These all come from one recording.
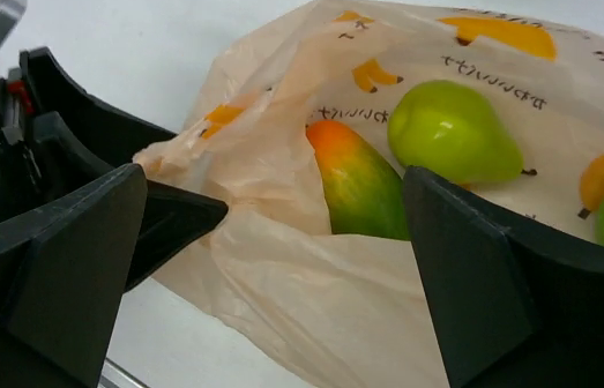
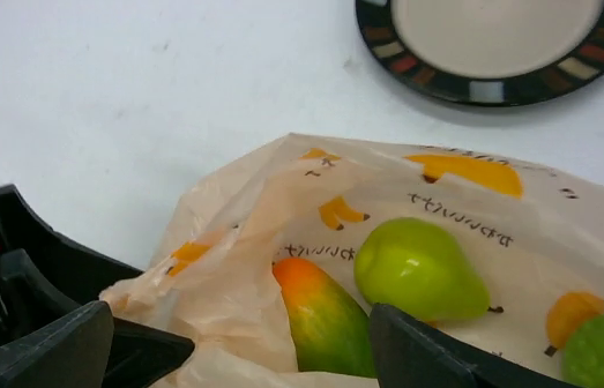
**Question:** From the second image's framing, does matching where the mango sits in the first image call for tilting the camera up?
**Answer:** no

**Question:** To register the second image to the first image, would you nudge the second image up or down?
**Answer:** up

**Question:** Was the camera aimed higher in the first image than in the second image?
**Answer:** no

